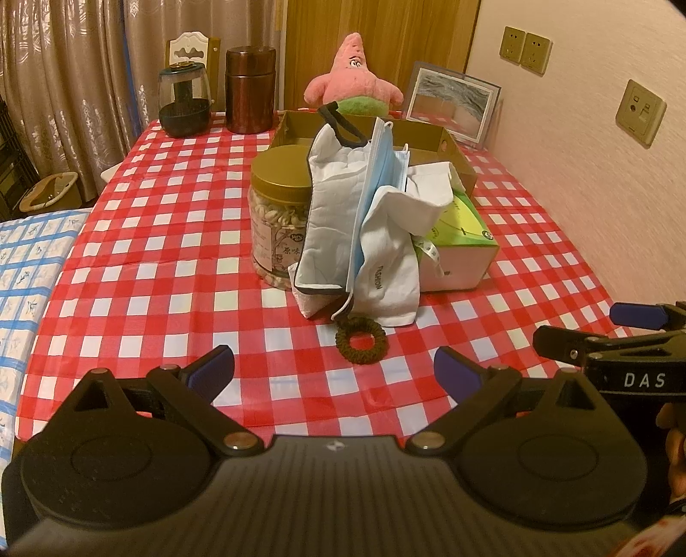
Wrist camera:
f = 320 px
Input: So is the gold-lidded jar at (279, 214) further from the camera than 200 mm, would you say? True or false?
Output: true
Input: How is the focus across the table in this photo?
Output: The objects on the table are mostly in clear focus.
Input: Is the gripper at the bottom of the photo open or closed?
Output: Open
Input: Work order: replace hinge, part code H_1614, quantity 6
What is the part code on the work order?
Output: H_1614
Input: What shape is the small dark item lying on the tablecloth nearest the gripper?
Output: It is a ring with an open hole in the middle.
